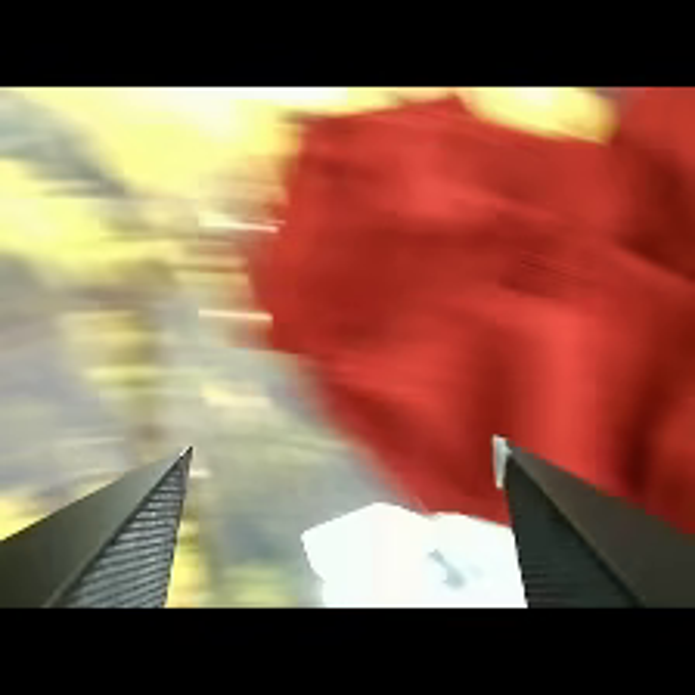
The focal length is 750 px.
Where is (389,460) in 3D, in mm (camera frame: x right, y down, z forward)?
(34, 53, 391)

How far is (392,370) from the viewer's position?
1.232 feet

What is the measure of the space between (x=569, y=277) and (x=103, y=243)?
229mm

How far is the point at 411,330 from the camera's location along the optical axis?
0.37 meters

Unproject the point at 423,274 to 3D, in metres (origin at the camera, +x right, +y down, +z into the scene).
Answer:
(0.049, -0.042, 0.368)

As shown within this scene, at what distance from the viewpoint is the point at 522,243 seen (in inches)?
14.69

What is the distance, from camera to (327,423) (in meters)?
0.38

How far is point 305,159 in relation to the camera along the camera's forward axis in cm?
34.3

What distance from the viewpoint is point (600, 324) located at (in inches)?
15.19

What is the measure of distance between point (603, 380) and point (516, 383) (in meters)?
0.05

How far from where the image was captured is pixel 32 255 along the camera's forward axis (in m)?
0.33

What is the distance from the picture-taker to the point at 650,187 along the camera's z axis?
0.38 m

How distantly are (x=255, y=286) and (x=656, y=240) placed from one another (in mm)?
210

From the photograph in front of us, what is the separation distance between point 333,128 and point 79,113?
0.11 m

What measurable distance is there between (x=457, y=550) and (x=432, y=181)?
0.658 ft

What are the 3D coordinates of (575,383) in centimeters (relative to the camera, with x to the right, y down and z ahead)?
(13.0, 1.2, 38.5)

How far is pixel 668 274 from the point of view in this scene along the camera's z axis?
0.39 metres

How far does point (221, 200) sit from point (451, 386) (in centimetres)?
14.7
